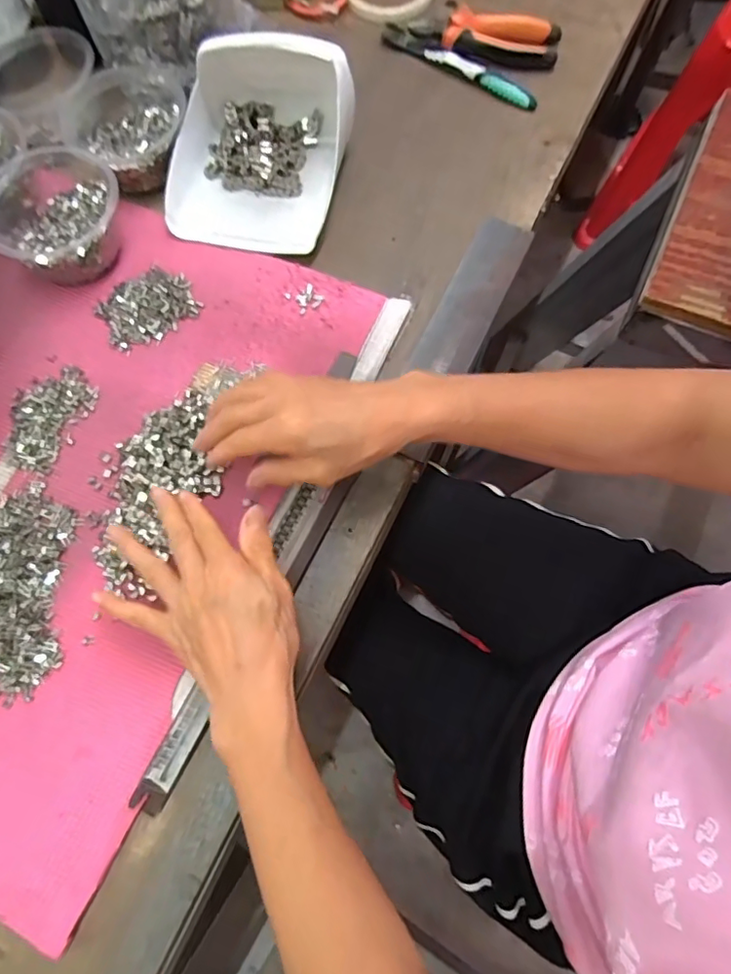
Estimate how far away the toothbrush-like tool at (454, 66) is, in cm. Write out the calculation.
Edge pixels: (385, 29), (536, 101)
Physical size across the view ~ 17.2 cm
Apparent size = sqrt((536 - 385)**2 + (101 - 29)**2) = 167 px
Focal length ~ 550 px
Depth = focal length * physical size / apparent size = 550 * 17.2 / 167 = 56.6 cm
